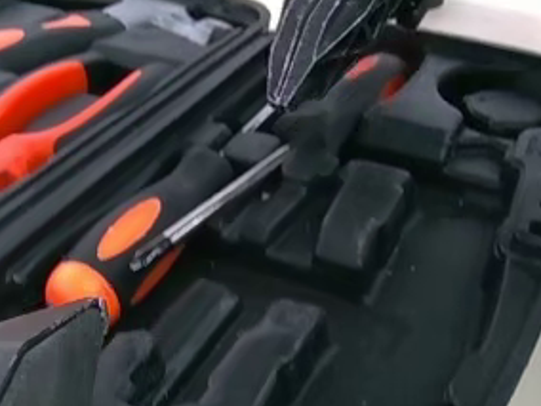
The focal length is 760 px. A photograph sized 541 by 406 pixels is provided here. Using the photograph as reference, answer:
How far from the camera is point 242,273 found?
23.2 centimetres

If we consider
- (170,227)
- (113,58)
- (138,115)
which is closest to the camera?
(170,227)

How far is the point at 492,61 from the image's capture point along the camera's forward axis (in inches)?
13.20

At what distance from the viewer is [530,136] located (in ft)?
0.91

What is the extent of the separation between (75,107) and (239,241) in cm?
10.2

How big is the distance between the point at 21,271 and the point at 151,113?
0.09 m

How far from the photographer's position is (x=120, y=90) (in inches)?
11.46

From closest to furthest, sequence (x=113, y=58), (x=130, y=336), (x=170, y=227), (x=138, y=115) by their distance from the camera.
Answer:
(x=130, y=336) < (x=170, y=227) < (x=138, y=115) < (x=113, y=58)

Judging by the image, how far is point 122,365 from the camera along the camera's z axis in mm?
178

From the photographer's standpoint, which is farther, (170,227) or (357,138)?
(357,138)

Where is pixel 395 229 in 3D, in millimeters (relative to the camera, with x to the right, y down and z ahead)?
(40, 9, 240)

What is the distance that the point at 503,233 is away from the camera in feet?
0.74

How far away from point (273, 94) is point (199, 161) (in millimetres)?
33

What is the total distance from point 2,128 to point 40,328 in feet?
0.68

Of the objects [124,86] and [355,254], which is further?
[124,86]

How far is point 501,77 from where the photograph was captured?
0.33 meters

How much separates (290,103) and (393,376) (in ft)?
0.31

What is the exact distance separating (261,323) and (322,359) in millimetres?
22

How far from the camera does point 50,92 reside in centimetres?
30.3

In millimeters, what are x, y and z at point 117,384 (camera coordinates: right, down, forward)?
(-36, 42, 173)

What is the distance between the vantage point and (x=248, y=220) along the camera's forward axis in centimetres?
23.9

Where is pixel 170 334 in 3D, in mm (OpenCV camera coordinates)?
(-26, 35, 198)

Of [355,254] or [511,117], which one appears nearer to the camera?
[355,254]
